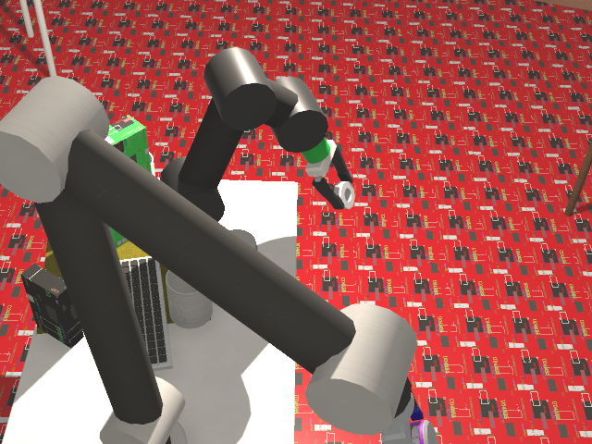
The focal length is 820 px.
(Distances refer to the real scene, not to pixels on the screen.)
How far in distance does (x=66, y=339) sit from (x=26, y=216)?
1.383 m

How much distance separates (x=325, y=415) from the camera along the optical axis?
98.7 centimetres

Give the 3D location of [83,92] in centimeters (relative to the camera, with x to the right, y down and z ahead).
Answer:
(-25.8, -15.7, 99.8)

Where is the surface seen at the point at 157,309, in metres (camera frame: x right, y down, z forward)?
(-0.291, 0.184, 1.731)

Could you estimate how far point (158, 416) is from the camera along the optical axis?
1390mm

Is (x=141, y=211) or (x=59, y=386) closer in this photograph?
(x=141, y=211)

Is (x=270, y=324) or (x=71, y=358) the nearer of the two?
(x=270, y=324)

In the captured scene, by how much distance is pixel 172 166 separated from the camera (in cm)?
170.8

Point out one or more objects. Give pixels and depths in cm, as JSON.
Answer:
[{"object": "mug", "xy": [187, 304], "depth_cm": 166.3}, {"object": "box", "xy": [52, 305], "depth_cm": 159.4}]

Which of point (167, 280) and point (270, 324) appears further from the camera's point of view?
point (167, 280)

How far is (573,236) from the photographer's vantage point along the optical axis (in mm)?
2941

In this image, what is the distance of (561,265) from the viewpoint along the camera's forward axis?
2840 millimetres

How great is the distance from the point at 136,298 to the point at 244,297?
0.842m

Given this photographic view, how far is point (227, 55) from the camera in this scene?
155.2 cm

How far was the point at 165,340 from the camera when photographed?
1679 millimetres

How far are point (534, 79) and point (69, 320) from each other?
2.613m

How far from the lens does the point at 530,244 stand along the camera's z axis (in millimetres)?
2906

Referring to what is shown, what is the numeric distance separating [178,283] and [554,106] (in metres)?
2.276
